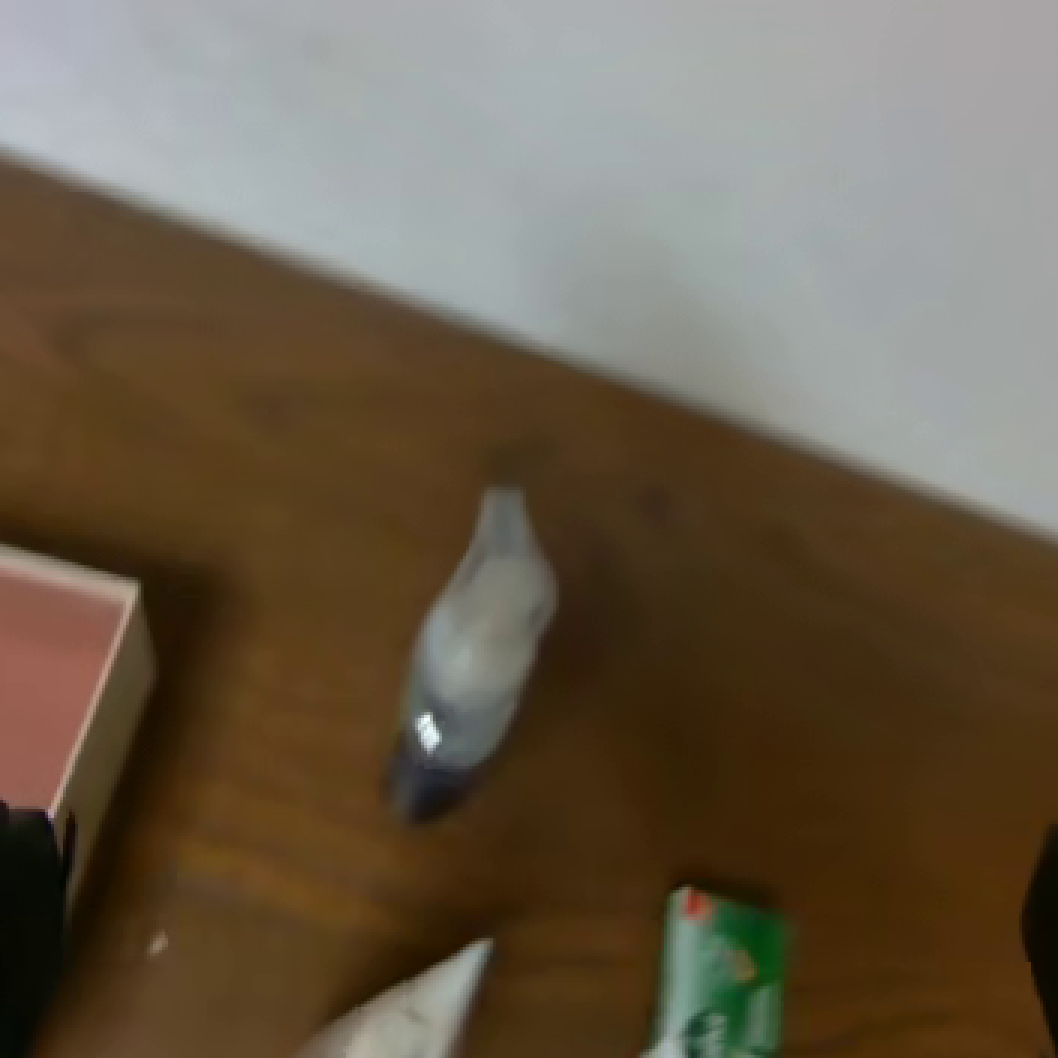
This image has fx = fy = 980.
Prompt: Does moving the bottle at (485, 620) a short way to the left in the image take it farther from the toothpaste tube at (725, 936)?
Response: yes

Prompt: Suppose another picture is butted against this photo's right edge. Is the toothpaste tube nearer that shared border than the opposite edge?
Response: yes

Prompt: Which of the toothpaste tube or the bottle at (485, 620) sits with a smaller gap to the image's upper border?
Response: the bottle

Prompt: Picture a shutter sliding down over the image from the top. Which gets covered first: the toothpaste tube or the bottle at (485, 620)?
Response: the bottle

